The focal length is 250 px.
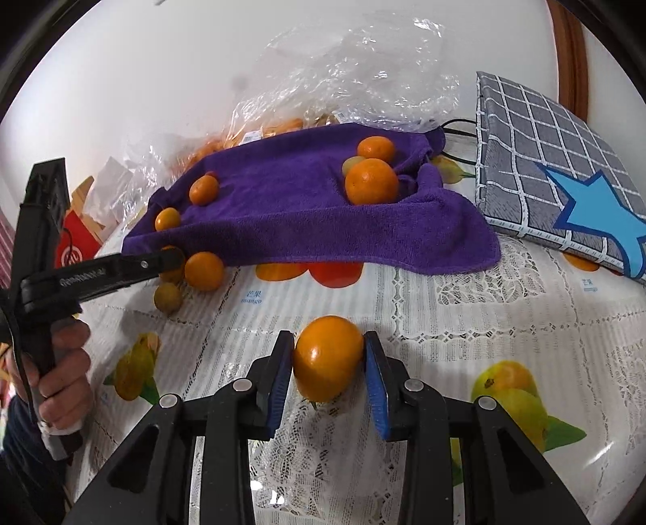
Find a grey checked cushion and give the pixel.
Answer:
(556, 161)

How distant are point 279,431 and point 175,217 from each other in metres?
0.257

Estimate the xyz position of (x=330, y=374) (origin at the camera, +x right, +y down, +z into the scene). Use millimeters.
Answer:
(1, 41, 96)

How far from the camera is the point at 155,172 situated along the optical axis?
365 mm

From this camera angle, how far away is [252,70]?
325 millimetres

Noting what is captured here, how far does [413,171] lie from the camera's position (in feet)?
0.651

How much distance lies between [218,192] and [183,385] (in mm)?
241

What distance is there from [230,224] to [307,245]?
60 mm

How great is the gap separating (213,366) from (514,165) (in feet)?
1.020

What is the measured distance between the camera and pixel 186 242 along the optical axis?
192mm

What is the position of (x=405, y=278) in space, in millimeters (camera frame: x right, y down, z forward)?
(48, 2, 151)

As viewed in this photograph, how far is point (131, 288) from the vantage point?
8.52 inches

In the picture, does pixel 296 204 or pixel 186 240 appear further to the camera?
pixel 296 204

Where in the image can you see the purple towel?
(291,210)

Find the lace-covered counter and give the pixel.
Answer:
(504, 323)

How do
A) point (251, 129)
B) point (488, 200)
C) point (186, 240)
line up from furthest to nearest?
point (251, 129)
point (186, 240)
point (488, 200)

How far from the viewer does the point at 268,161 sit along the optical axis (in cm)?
32.3

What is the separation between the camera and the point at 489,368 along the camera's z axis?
0.100m

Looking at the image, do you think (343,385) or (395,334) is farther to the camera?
(395,334)

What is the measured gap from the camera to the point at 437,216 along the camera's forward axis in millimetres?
132
